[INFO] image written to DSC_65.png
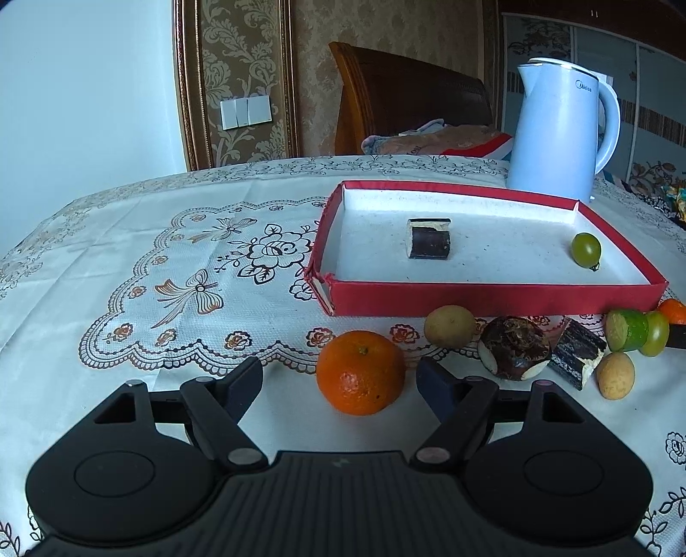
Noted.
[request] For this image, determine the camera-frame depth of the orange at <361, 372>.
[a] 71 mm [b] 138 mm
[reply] [b]
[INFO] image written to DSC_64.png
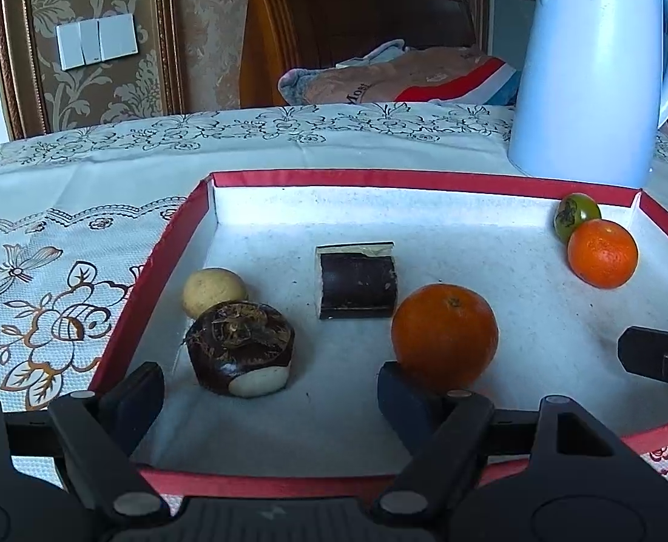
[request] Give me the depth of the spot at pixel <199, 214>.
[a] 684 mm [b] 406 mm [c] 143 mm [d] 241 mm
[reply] [d]
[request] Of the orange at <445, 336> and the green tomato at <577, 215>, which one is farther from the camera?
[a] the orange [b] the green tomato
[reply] [b]
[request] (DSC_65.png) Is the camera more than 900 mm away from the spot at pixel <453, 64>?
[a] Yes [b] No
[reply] [a]
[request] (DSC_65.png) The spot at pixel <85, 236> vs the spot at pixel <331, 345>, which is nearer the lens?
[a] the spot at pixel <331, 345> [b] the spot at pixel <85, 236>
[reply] [a]
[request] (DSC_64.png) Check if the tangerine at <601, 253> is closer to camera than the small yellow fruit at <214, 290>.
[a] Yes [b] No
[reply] [b]
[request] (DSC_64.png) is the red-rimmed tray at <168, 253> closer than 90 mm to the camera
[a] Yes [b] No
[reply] [b]
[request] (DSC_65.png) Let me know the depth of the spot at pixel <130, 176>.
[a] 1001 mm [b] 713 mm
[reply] [b]
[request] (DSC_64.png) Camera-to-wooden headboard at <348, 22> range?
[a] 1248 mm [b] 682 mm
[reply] [a]
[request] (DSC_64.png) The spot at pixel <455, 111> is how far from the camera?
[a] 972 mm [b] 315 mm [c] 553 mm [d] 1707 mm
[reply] [c]
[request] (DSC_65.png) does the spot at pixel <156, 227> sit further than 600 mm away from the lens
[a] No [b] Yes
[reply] [a]
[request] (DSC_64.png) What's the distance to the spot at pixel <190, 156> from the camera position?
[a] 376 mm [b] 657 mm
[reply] [a]
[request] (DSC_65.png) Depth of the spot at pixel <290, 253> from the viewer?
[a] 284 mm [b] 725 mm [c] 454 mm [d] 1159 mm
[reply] [a]
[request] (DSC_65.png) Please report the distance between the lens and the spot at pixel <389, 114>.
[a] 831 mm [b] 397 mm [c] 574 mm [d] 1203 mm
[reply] [d]
